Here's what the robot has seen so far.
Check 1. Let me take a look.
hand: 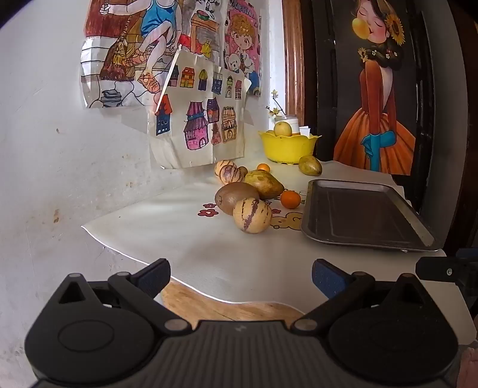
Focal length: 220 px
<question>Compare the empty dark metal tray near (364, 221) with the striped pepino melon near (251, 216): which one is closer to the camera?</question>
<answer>striped pepino melon</answer>
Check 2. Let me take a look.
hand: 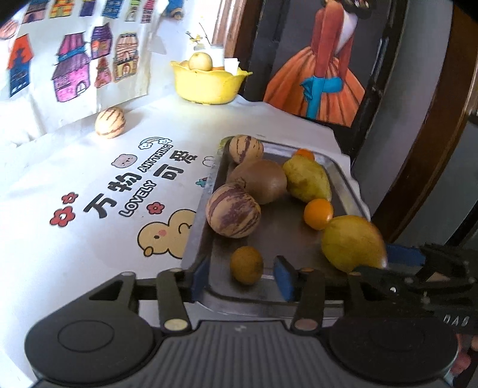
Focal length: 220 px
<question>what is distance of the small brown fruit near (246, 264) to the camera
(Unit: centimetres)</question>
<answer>16.2</answer>
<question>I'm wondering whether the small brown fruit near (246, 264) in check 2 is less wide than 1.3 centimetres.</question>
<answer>No</answer>
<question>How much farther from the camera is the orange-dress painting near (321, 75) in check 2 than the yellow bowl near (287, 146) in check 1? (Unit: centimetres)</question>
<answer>18.9</answer>
